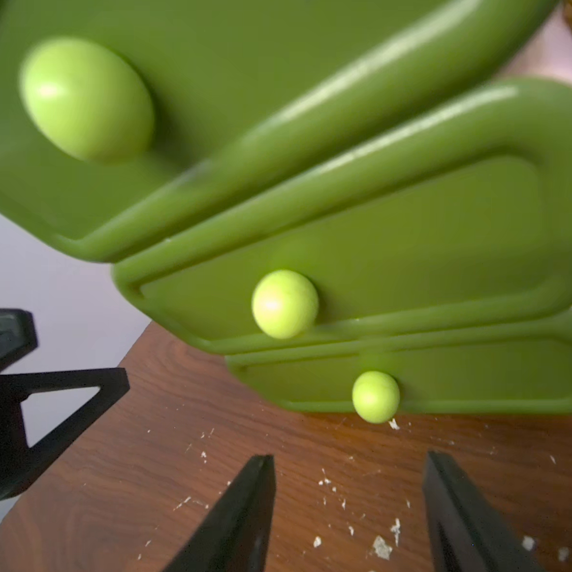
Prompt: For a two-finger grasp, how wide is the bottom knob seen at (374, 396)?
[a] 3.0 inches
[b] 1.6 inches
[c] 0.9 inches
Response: [c] 0.9 inches

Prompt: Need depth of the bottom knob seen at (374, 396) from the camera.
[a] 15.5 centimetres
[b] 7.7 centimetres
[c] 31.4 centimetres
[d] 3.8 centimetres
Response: [a] 15.5 centimetres

